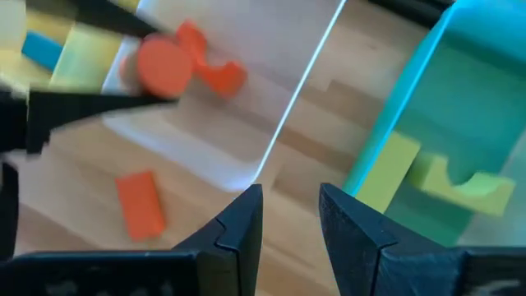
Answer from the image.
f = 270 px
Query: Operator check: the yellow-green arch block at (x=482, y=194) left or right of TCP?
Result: right
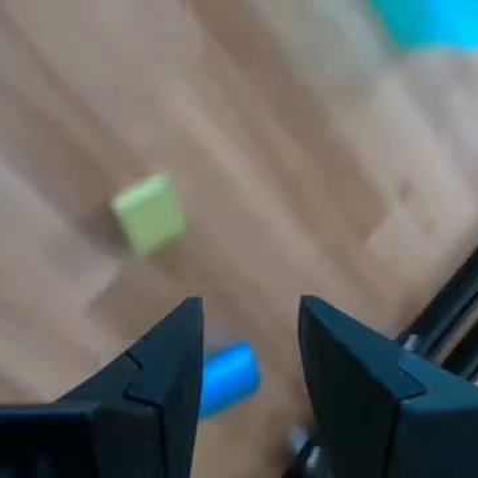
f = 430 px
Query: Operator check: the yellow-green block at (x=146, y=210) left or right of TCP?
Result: left
